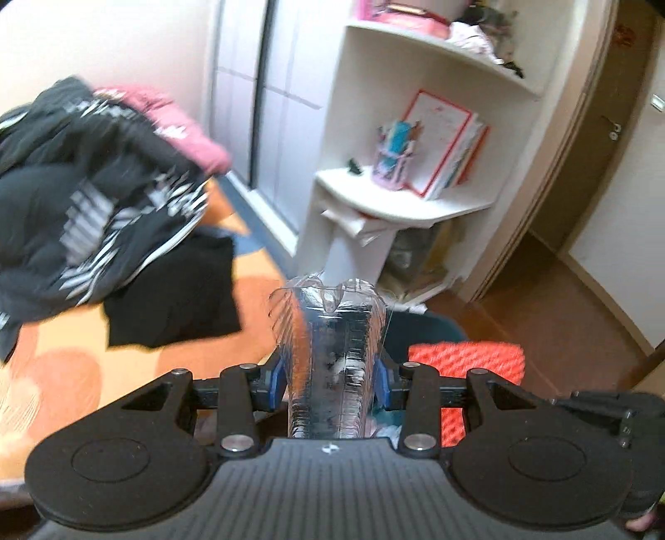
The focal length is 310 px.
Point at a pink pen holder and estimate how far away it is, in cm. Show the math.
Position in the image: (391, 167)
Edge pixels: (373, 164), (407, 172)
Size in the image = √((407 − 373)² + (172 − 164)²) = 35 px
Real size ≈ 9.0 cm
Depth = focal length × real size / size in the image = 310 × 9.0 / 35 = 79.7 cm
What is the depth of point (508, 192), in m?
0.899
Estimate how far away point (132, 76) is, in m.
1.057
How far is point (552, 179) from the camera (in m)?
0.808
